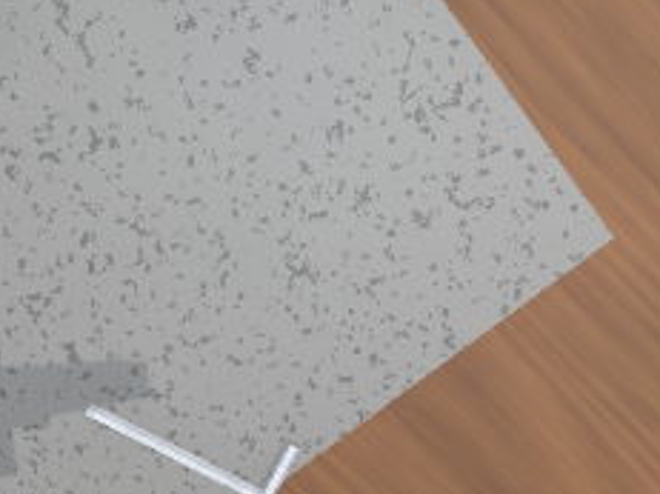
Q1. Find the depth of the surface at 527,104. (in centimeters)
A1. 26.5 cm.

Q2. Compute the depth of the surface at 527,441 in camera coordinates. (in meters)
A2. 0.284 m.

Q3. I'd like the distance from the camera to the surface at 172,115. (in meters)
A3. 0.282 m.

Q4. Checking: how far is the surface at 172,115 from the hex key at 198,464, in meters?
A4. 0.130 m.

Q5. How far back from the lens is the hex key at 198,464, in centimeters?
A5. 29.9 cm.

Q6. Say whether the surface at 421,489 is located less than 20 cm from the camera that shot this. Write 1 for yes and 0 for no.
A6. 0

